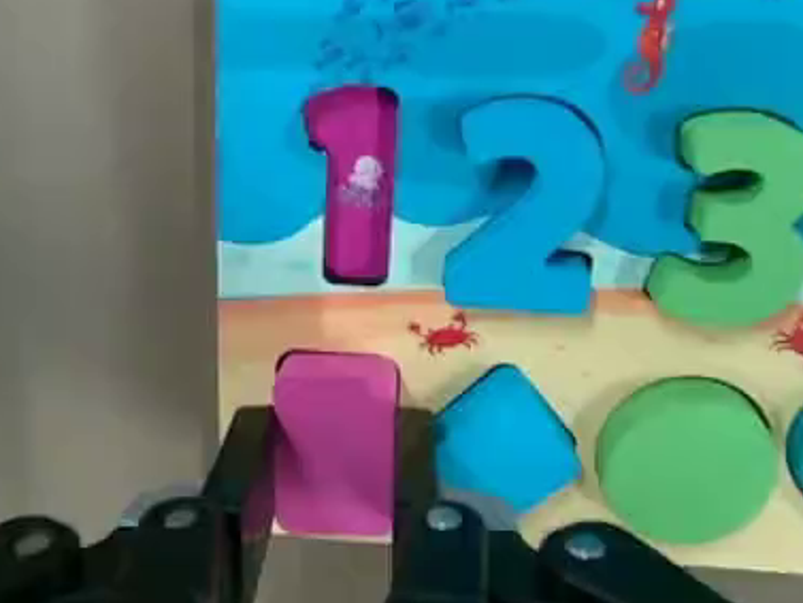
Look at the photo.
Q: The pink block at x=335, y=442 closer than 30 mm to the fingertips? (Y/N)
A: Y.
